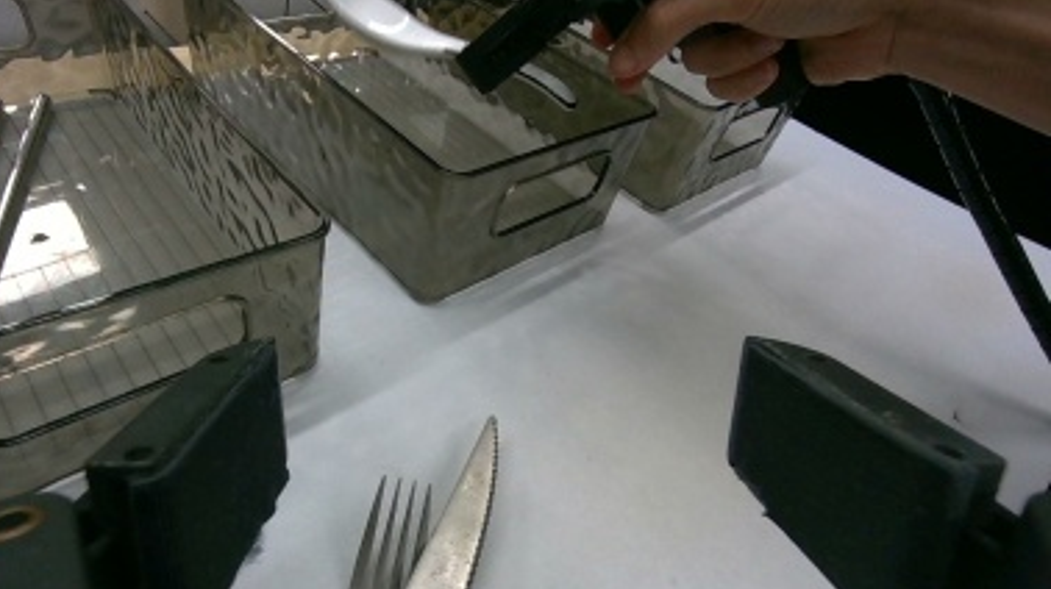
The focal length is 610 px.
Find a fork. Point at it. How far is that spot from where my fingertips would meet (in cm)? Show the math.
Where the fingertips would meet: pixel (512, 368), depth ≈ 11.4 cm
Fork: pixel (382, 573), depth ≈ 20.2 cm
Ahead = object depth - fingertip depth = 20.2 - 11.4 = 8.8 cm
Right of the fingertips ≈ -3.6 cm
Down from the fingertips ≈ 7.5 cm
Total distance = √(ahead² + right² + down²) = √(8.8² + (-3.6)² + 7.5²) = 12.1 cm
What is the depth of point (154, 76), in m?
0.296
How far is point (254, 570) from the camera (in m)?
0.199
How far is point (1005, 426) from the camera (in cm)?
31.9
